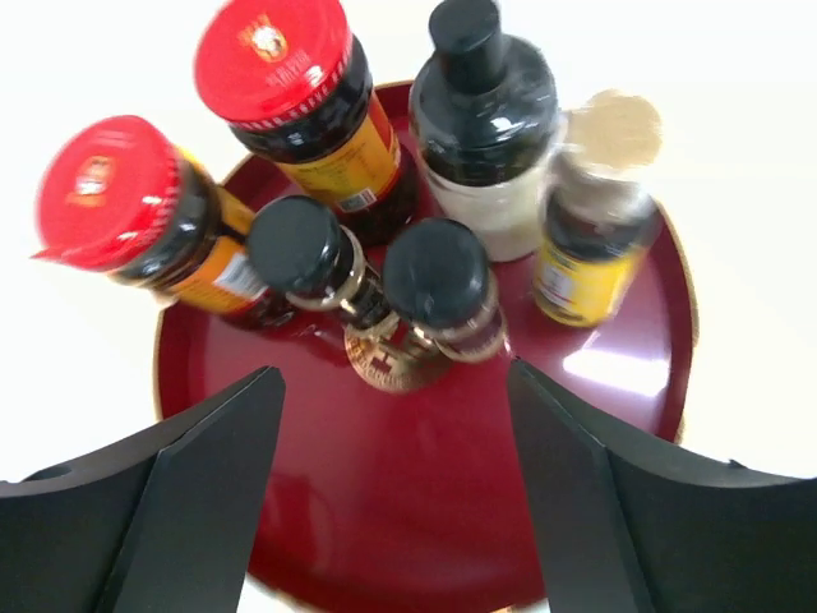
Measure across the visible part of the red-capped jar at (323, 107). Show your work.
Actual size: about 5.6 cm
Endpoints: (270, 160), (367, 64)
Size in pixels = sqrt((367 - 270)^2 + (160 - 64)^2) = 136 px
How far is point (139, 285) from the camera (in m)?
0.210
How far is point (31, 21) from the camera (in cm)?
45.6
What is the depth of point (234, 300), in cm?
25.6
